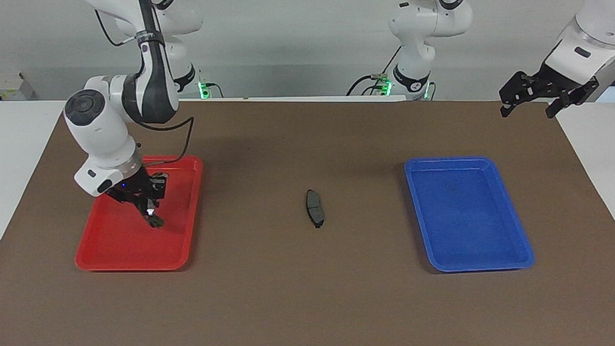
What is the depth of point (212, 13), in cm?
165.9
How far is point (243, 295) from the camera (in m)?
0.874
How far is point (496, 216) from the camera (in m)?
1.007
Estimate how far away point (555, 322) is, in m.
0.852
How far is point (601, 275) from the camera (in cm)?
92.2
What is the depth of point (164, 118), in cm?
75.0
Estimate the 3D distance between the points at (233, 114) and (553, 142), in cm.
99.9
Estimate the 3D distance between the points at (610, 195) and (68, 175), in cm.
151.8
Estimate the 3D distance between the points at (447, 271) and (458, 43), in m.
1.354
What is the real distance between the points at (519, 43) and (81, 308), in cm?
208.5
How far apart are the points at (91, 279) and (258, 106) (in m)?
0.677
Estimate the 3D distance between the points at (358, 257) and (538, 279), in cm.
43.0
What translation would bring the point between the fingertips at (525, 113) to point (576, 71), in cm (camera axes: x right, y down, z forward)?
-4.8, -2.9, -19.9
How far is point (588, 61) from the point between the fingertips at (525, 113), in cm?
20.9
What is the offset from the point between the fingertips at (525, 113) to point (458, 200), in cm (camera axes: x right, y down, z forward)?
-1.1, 19.1, 28.3
